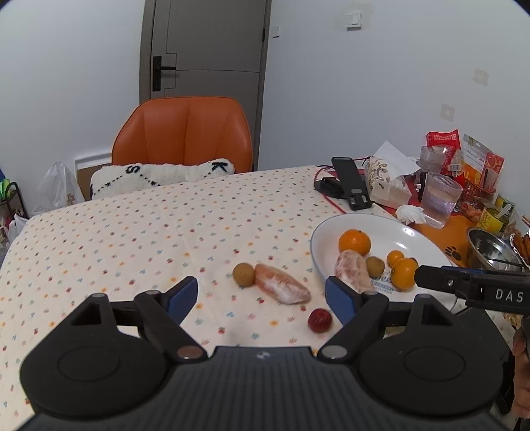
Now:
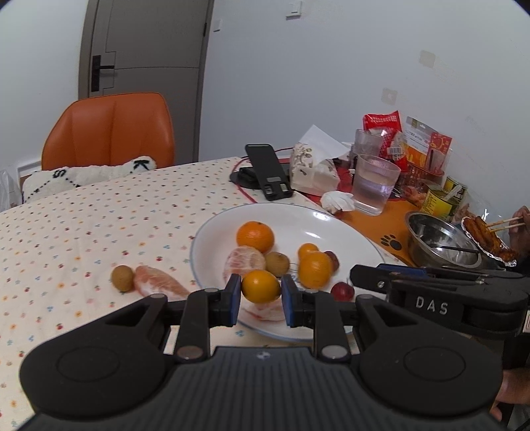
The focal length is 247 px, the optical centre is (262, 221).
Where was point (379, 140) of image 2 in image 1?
[441, 157]
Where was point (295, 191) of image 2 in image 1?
[373, 203]
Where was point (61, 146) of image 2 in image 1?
[133, 143]
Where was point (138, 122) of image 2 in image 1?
[214, 126]
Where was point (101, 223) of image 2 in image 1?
[202, 222]
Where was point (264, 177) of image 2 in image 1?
[348, 189]
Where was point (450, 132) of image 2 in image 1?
[502, 153]
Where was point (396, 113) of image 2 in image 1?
[456, 131]
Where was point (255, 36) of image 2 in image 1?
[316, 45]
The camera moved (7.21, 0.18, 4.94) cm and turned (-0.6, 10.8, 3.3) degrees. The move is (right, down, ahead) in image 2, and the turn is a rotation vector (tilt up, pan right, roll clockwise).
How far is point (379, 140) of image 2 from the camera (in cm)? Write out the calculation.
In image 1: (441, 157)
Lens distortion: too large to triangulate
Estimated depth ≈ 55.2 cm
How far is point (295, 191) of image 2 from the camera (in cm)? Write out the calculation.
In image 1: (373, 203)
Lens distortion: too large to triangulate
Estimated depth ≈ 46.5 cm
